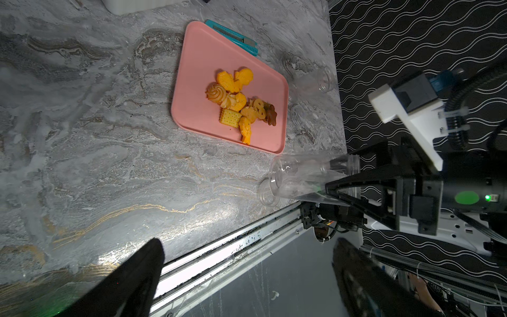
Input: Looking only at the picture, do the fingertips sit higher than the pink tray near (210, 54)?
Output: No.
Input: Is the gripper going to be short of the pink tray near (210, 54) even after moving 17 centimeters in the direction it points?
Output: Yes.
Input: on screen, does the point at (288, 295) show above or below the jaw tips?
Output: In the image, the point at (288, 295) is below the jaw tips.
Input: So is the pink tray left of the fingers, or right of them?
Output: Going by the photo, left.
